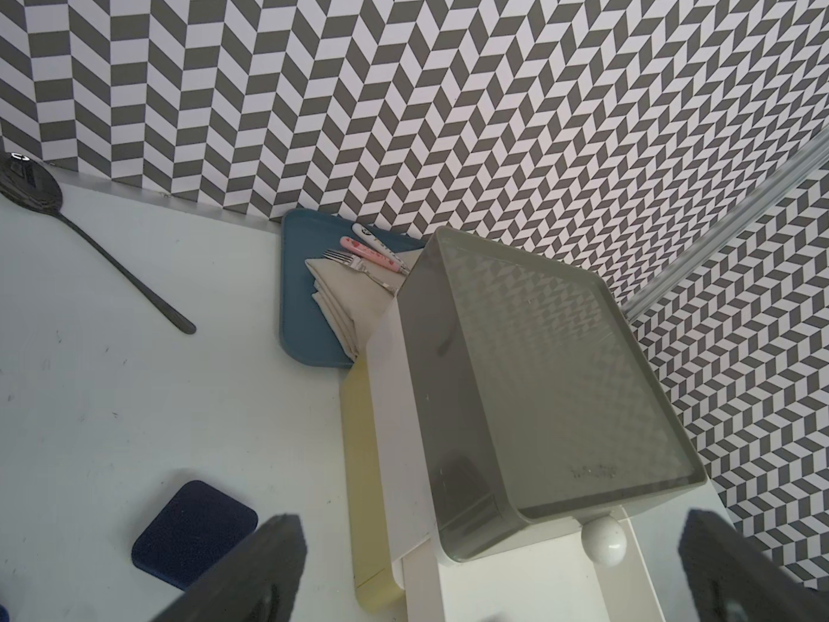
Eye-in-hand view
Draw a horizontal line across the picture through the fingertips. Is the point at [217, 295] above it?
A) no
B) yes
B
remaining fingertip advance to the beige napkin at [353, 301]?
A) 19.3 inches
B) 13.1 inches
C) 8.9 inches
B
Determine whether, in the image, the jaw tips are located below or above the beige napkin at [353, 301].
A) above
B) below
B
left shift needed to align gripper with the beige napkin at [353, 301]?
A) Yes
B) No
A
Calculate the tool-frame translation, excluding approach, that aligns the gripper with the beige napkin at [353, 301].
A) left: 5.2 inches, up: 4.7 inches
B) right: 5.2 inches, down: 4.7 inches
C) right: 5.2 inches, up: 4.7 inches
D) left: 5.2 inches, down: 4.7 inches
D
